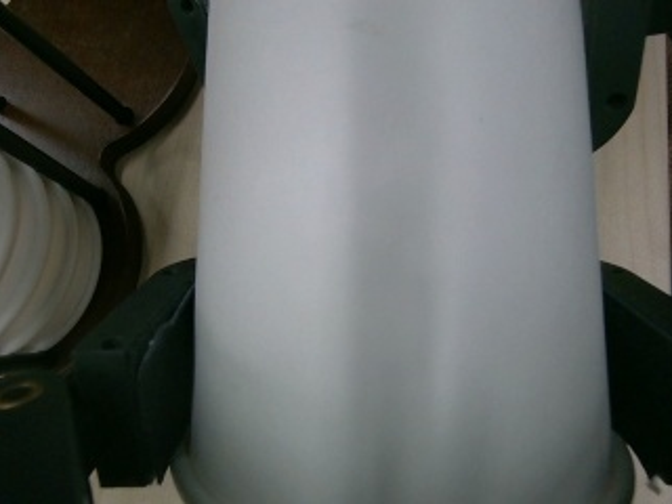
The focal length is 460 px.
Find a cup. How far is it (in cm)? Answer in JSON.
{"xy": [391, 253], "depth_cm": 5.6}
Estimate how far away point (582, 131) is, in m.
0.064
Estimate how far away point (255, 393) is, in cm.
6.1
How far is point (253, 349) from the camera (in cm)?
6.1
